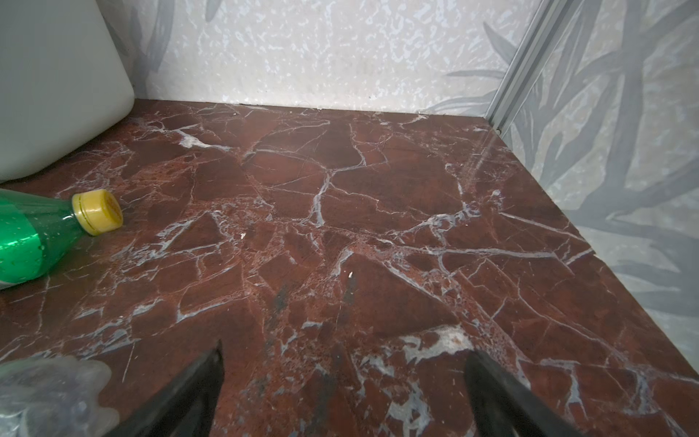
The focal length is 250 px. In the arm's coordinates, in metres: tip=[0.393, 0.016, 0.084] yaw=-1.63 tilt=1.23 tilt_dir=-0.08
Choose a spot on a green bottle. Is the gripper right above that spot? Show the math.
Green bottle: pixel (66, 216)
Going straight down, the gripper lands at: (330, 402)
Gap right in the picture ≈ -0.188 m
Gap up in the picture ≈ 0.093 m
Picture right, in the arm's axes = (cos(yaw), sin(yaw)) = (cos(-1.63), sin(-1.63)) = (-0.059, -0.998)
Picture up, in the arm's axes = (-sin(yaw), cos(yaw)) = (0.998, -0.059)
Move = gap right × picture right + gap up × picture up = -0.188 × (-0.059, -0.998) + 0.093 × (0.998, -0.059) = (0.104, 0.182) m
Goal = tip + move = (0.393, 0.016) + (0.104, 0.182) = (0.497, 0.198) m
Distance to move = √(0.104² + 0.182²) = 0.210 m
Lined up (within 0.02 m)? 0.210 ≥ 0.02, so no
